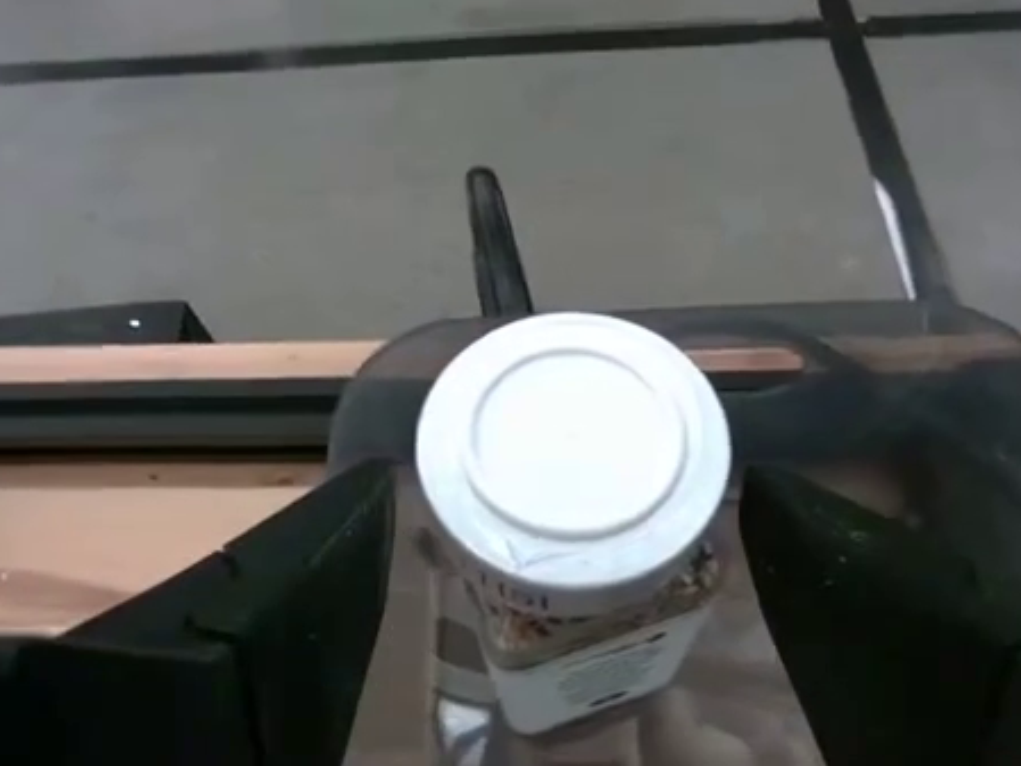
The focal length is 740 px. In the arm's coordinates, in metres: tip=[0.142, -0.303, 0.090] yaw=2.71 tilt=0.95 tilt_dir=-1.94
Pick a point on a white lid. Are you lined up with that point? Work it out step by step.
White lid: at (569, 437)
Where the gripper would land if lowered straight down: (575, 492)
Error right in the image ~ 0.000 m
Error up in the image ~ 0.005 m
Image right, in the arm's axes = (cos(yaw), sin(yaw)) = (cos(2.71), sin(2.71)) = (-0.908, 0.418)
Image up, in the arm's axes = (-sin(yaw), cos(yaw)) = (-0.418, -0.908)
Move = error right * image right + error up * image up = 0.000 * (-0.908, 0.418) + 0.005 * (-0.418, -0.908) = (-0.002, -0.005) m
Goal = tip + move = (0.142, -0.303) + (-0.002, -0.005) = (0.140, -0.308) m
Distance to move = sqrt((-0.002)**2 + (-0.005)**2) = 0.005 m
Lined up (within 0.02 m)? 0.005 < 0.02, so yes
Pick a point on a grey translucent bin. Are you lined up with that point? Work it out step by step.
Grey translucent bin: at (924, 423)
Where the gripper would land if lowered straight down: (575, 492)
Error right in the image ~ 0.085 m
Error up in the image ~ 0.041 m
Image right, in the arm's axes = (cos(yaw), sin(yaw)) = (cos(2.71), sin(2.71)) = (-0.908, 0.418)
Image up, in the arm's axes = (-sin(yaw), cos(yaw)) = (-0.418, -0.908)
Move = error right * image right + error up * image up = 0.085 * (-0.908, 0.418) + 0.041 * (-0.418, -0.908) = (-0.094, -0.002) m
Goal = tip + move = (0.142, -0.303) + (-0.094, -0.002) = (0.048, -0.305) m
Distance to move = sqrt((-0.094)**2 + (-0.002)**2) = 0.094 m
Lined up (within 0.02 m)? 0.094 >= 0.02, so no
